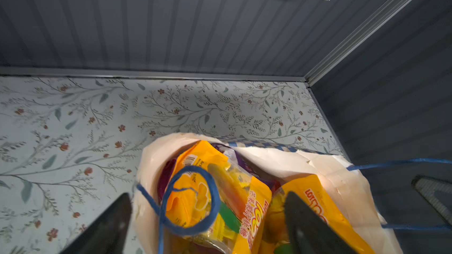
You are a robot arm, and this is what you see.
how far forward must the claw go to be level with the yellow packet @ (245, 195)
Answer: That'd be 11.5 cm.
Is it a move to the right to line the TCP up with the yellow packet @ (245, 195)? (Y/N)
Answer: Y
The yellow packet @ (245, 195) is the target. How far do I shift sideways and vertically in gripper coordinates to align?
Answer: Move 5.8 cm right and 14.6 cm down.
